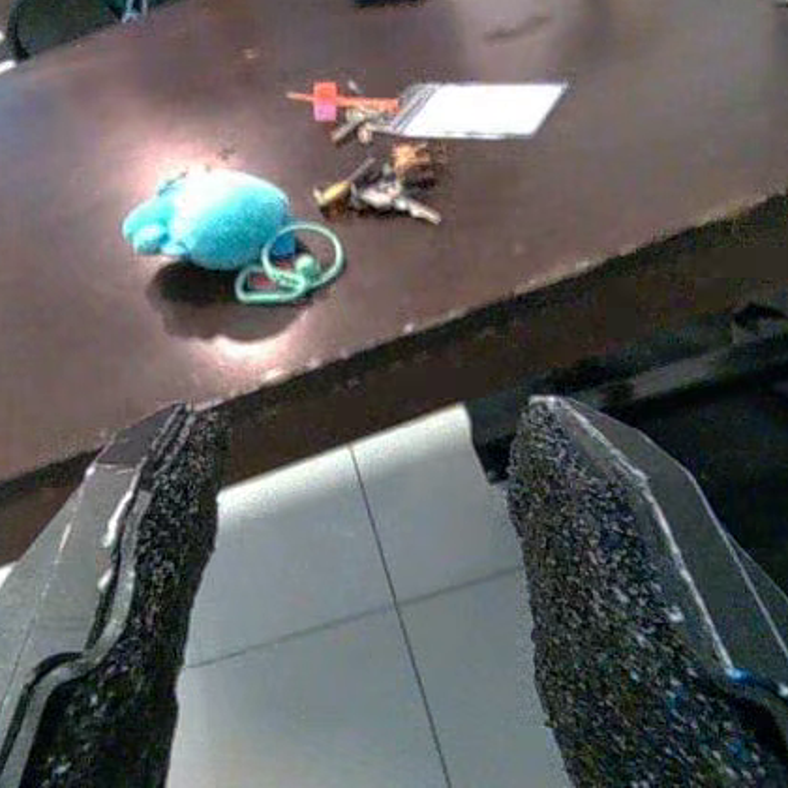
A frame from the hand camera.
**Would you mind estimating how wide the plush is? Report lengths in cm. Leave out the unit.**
5.2

